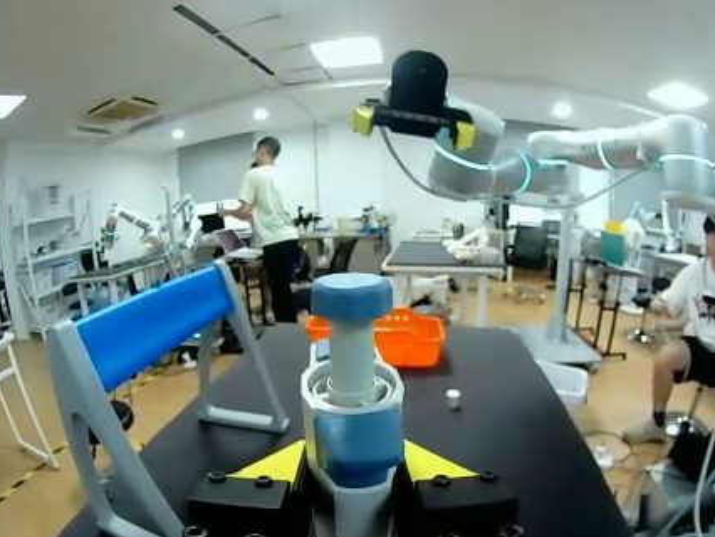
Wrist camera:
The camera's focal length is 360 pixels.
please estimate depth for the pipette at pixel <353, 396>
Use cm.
Estimated at 8.6 cm.
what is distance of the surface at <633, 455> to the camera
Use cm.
118.2 cm.
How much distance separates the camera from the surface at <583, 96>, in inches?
It's roughly 130.6 in from the lens.
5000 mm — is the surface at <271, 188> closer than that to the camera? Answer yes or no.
yes
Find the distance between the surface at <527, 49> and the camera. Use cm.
Maybe 264.4 cm.
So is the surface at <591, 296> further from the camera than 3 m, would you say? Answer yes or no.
yes
